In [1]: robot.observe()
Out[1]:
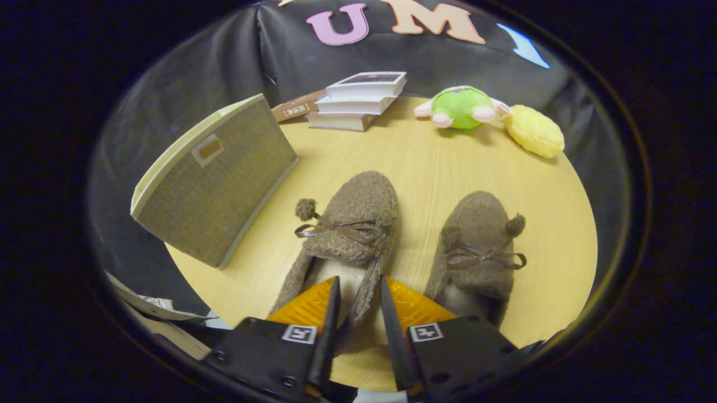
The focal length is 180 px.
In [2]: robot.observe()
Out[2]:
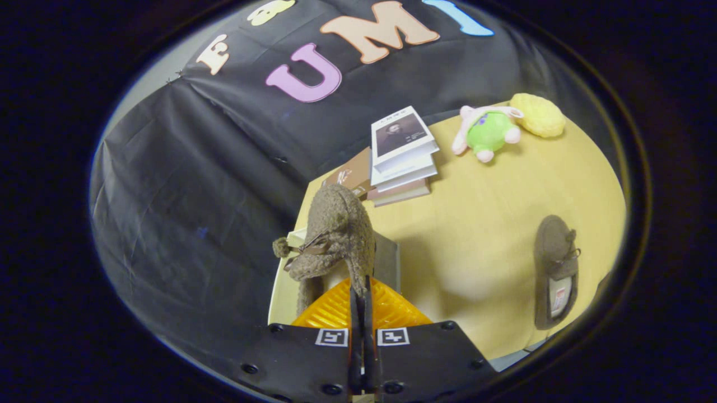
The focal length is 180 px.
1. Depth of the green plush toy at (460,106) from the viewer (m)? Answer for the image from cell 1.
0.273
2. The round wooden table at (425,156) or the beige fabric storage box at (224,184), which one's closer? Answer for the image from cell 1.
beige fabric storage box
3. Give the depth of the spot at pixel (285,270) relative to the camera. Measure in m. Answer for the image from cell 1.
0.210
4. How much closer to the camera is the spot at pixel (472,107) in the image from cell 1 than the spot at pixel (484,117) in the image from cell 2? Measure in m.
0.047
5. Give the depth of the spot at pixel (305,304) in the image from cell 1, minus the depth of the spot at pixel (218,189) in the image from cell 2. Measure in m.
-0.539
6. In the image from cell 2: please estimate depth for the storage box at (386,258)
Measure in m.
0.328
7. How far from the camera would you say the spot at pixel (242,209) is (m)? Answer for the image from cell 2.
0.721
